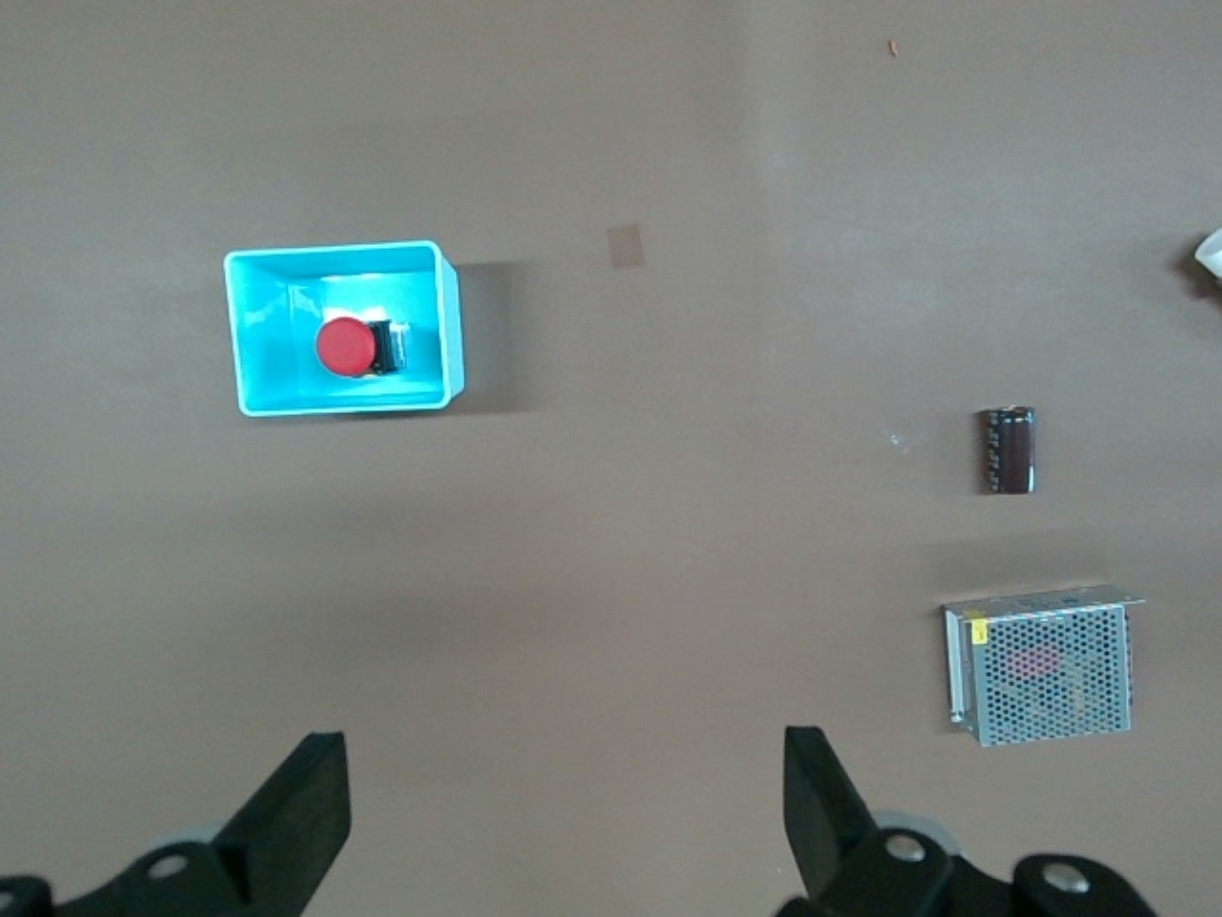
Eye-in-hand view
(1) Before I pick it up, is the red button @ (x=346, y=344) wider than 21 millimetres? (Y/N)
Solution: Y.
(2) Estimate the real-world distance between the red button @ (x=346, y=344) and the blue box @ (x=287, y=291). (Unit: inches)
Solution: That's roughly 4.1 inches.
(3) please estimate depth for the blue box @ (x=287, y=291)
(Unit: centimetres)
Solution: Looks like 54.2 centimetres.
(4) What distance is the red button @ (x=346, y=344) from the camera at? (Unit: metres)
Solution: Depth: 0.479 metres.
